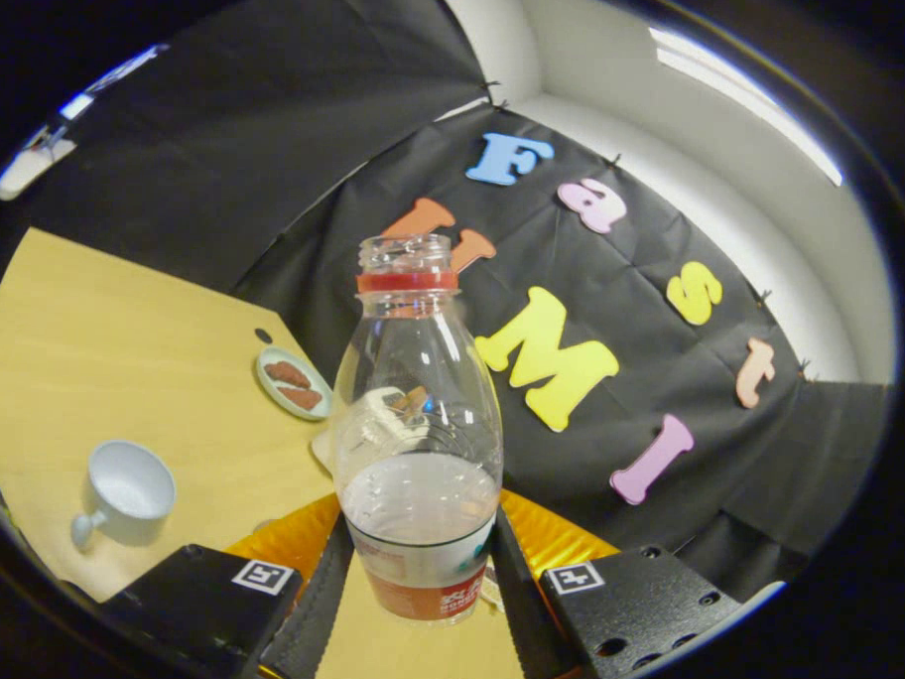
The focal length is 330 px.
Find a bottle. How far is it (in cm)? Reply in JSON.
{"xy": [418, 445], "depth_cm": 9.2}
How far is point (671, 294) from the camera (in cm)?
79.4
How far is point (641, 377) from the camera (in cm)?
77.5
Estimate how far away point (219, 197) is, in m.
0.756
